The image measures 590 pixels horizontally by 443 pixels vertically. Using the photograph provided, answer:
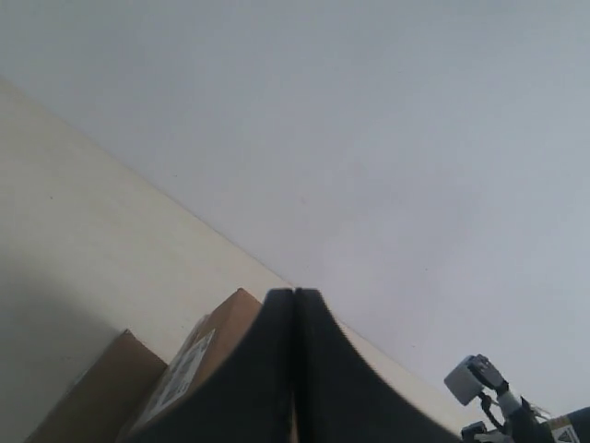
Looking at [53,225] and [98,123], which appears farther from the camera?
[98,123]

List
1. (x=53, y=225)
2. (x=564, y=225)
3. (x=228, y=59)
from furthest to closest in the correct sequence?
(x=564, y=225) > (x=228, y=59) > (x=53, y=225)

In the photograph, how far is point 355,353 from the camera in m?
0.086

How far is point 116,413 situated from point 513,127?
0.596 m

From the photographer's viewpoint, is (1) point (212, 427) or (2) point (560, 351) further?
(2) point (560, 351)

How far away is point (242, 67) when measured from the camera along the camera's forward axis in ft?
2.010

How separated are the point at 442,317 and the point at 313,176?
335mm

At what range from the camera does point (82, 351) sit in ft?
1.210

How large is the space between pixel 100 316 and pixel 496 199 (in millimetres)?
562

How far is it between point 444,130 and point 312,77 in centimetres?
20.3

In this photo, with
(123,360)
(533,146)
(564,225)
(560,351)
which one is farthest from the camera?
(560,351)

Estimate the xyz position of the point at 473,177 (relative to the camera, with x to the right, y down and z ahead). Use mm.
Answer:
(266, -34, 673)

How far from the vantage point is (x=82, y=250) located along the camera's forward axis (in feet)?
1.516

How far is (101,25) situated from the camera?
0.593 metres

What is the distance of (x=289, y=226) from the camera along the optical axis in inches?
27.68

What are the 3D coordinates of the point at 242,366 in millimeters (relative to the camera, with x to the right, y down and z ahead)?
(-9, 29, 79)

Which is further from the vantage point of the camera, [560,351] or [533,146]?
[560,351]

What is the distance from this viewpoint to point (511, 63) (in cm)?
61.2

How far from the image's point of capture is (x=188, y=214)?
0.684 meters

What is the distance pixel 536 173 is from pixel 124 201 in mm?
581

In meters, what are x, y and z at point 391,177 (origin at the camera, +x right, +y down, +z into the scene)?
(0.145, -0.034, 0.673)

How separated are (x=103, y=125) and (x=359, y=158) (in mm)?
367

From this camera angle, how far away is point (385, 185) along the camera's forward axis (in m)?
0.677
